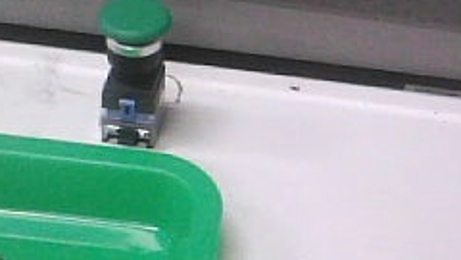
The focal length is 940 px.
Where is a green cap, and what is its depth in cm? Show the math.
Pixel: (131, 20)
Edges: (100, 20), (171, 20)
Size in the image = 171 − 100 = 71 px
Real size ≈ 3.6 cm
Distance = focal length × real size ÷ size in the image = 940 × 3.6 ÷ 71 = 47.7 cm
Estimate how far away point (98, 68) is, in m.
0.566
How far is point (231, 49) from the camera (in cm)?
58.5
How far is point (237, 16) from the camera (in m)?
0.567
